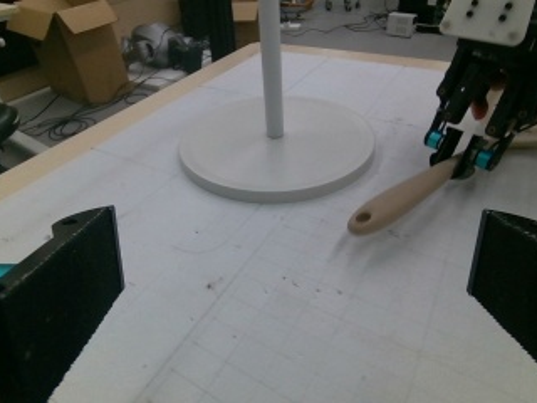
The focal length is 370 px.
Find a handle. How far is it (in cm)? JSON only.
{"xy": [390, 205], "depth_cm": 27.1}
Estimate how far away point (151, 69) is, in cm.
252.4
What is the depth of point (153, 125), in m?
0.462
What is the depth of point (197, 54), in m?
2.439
